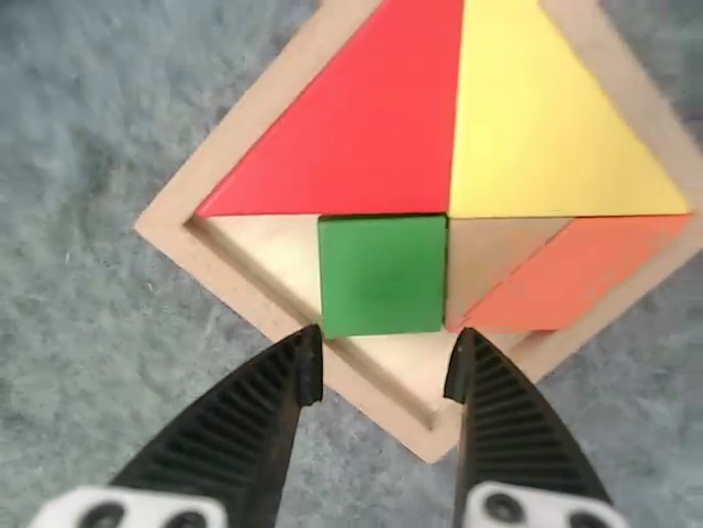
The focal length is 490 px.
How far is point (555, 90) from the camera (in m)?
0.127
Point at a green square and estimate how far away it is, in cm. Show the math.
Position in the image: (383, 276)
Opposite edges: (321, 278), (446, 273)
Apparent span = sqrt((446 - 321)^2 + (278 - 273)^2) = 125 px
Real span: about 3.6 cm
Depth = focal length * real span / apparent span = 490 * 3.6 / 125 = 14.1 cm
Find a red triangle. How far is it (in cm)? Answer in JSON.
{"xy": [363, 122], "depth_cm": 12.7}
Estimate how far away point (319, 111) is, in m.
0.126
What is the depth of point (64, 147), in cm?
13.5
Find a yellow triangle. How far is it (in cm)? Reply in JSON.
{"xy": [549, 122], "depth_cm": 12.9}
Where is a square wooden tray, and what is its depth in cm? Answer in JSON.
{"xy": [177, 233], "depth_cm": 13.6}
